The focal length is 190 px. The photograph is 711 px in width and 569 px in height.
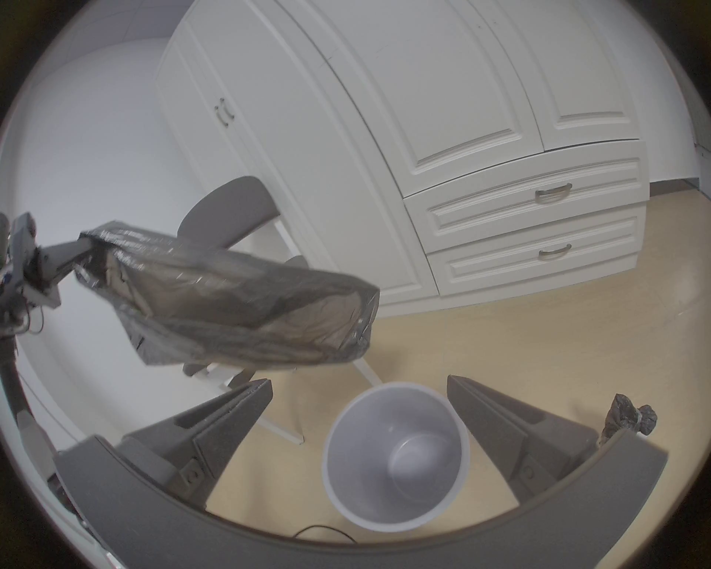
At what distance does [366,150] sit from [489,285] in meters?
0.56

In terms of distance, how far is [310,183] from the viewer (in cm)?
56.6

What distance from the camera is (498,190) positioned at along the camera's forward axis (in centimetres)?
38.3

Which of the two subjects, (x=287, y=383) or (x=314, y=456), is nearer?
(x=314, y=456)

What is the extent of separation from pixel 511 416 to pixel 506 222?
1.814 feet

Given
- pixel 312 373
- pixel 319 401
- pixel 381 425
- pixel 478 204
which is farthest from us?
pixel 312 373

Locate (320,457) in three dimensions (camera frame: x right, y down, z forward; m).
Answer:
(-0.104, 0.514, 0.448)

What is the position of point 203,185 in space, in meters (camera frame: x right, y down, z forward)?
(-0.740, -0.488, 0.716)

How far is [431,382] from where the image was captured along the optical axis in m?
0.50

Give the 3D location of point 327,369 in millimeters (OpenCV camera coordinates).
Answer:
(-115, 349, 753)

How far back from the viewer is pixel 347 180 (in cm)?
52.2

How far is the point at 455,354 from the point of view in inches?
21.01

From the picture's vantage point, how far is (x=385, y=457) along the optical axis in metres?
0.36

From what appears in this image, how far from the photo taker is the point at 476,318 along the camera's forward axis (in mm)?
592

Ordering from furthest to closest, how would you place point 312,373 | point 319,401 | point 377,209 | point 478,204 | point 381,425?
point 312,373 → point 319,401 → point 377,209 → point 478,204 → point 381,425

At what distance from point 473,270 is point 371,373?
443mm

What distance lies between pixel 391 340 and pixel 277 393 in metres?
0.57

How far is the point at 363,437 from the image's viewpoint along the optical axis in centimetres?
32.5

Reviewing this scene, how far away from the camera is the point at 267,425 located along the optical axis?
1.469 feet

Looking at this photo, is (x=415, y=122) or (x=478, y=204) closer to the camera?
(x=415, y=122)

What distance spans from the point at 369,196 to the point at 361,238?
0.14 m

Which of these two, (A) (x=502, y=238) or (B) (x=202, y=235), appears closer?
(A) (x=502, y=238)

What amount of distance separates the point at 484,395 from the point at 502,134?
1.808 ft
